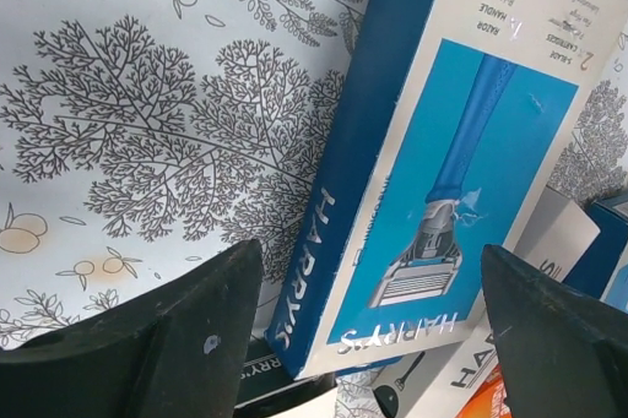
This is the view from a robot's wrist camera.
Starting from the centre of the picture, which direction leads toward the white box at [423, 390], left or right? right
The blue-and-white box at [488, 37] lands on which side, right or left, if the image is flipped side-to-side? left
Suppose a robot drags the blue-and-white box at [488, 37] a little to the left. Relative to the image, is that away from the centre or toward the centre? toward the centre
